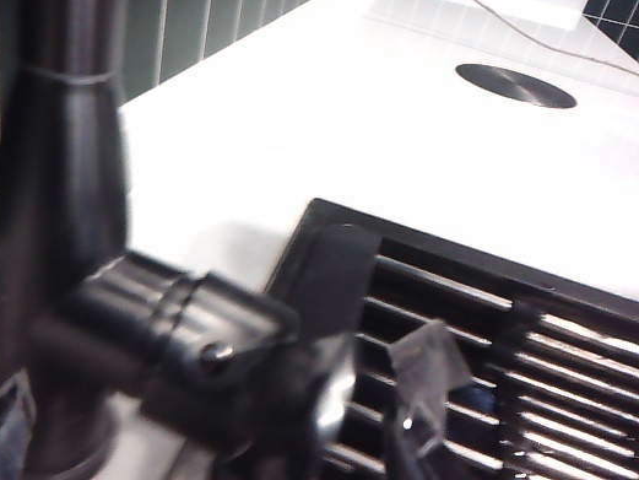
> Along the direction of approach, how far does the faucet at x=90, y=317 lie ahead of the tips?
0.05 metres
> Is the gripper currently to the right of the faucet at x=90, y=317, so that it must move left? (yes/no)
yes
